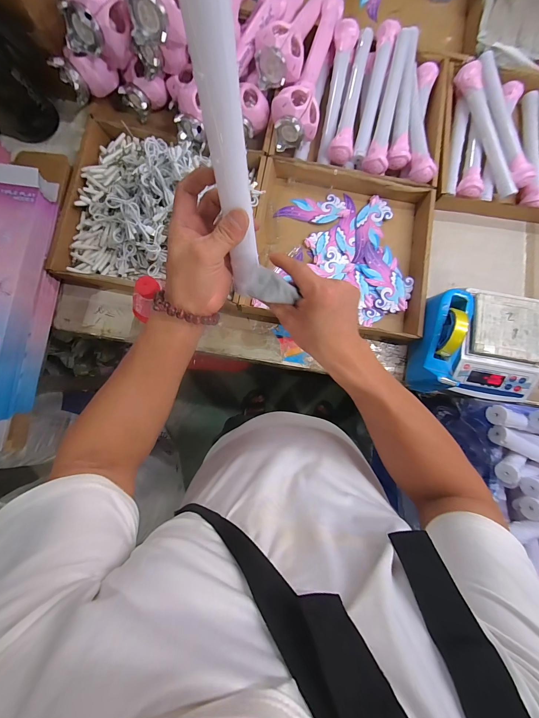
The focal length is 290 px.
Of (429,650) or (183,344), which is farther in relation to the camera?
(183,344)

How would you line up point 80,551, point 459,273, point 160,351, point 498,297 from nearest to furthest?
1. point 80,551
2. point 160,351
3. point 498,297
4. point 459,273

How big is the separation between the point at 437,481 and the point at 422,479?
15mm

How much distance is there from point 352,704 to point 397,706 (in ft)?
0.073

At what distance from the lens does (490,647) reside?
166 millimetres

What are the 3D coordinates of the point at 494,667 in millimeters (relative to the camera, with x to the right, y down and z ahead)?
(122, 166, 160)

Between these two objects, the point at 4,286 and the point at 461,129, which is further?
the point at 461,129

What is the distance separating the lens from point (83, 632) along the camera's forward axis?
160 millimetres

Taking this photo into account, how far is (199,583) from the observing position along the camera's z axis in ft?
0.656

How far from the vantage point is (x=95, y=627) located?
16.1 cm

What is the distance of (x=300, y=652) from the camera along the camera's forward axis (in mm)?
160

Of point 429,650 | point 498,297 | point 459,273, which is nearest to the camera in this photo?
point 429,650

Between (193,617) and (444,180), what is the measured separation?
2.746 ft

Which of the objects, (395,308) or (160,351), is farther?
(395,308)

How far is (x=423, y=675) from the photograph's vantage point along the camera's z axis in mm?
155

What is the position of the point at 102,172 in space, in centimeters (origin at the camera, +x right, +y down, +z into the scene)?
(-34.2, -38.9, 58.7)

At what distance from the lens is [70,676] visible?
145 millimetres

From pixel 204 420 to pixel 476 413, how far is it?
108.0cm

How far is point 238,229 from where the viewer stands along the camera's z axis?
0.823 ft

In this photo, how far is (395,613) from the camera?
0.590ft

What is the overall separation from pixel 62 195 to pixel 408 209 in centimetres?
75.7

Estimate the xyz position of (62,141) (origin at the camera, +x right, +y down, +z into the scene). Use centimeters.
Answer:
(-47.0, -50.0, 64.7)

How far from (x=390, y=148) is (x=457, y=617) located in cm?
78.1
